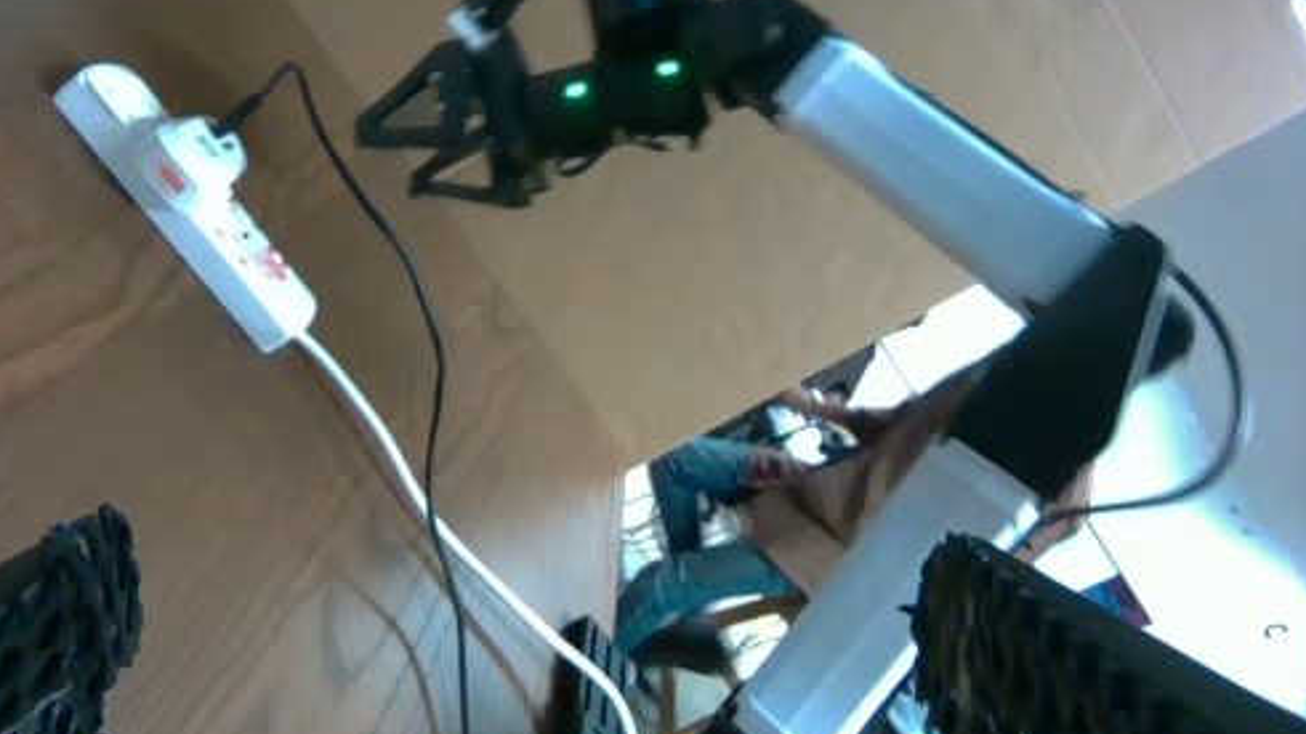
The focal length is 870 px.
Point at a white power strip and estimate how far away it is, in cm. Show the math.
Location: (179, 166)
Endpoints: (96, 64), (310, 319)
Size in pixels = √((310 - 96)² + (319 - 64)²) = 333 px
Actual size ≈ 20.5 cm
Depth = focal length · actual size / size in pixels = 870 · 20.5 / 333 = 53.6 cm
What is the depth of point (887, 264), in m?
0.914
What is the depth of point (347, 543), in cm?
53.0
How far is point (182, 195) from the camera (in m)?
0.521
